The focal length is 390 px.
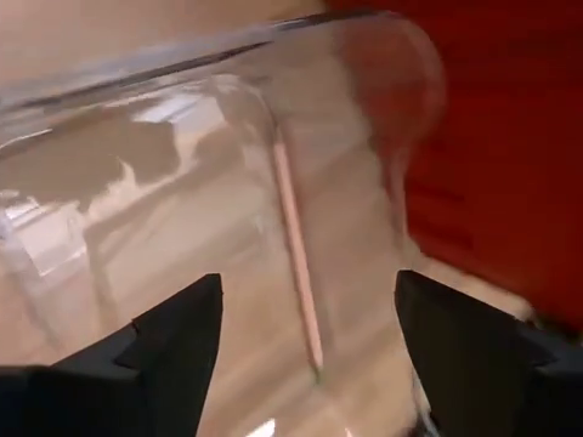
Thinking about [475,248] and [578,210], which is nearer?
[578,210]

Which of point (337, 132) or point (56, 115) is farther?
point (337, 132)

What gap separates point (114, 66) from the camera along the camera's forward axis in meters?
0.170

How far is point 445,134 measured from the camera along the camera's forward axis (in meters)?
0.207

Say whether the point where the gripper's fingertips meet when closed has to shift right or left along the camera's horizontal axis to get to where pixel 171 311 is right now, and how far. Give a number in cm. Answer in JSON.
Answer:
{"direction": "left", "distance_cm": 3.0}

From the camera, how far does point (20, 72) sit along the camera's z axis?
152mm

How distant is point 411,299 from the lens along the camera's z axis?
9.5 centimetres

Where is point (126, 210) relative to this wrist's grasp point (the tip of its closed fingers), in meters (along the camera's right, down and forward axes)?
(-0.087, -0.024, 0.080)

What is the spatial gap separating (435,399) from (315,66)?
0.184 m

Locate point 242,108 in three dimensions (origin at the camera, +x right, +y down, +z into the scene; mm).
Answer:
(-26, -58, 206)

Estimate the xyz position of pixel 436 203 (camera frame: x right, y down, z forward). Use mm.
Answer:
(87, -9, 240)

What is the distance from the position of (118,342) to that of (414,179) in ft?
0.707

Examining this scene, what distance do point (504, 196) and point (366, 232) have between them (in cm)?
10.0

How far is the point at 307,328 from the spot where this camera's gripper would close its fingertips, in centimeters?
17.3

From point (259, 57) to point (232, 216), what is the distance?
8.6cm

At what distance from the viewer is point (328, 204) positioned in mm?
252

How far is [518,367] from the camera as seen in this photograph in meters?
0.061

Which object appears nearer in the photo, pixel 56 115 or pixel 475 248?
pixel 56 115

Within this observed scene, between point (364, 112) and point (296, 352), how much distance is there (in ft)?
0.550

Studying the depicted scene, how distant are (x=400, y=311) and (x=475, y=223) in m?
0.135

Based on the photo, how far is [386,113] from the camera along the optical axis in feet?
0.808

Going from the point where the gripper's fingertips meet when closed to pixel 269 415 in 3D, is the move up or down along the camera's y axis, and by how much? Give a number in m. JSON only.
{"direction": "down", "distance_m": 0.122}

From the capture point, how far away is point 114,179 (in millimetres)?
183

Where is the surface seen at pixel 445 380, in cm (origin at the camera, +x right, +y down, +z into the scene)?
(3.2, 3.4, 8.2)

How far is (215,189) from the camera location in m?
0.211
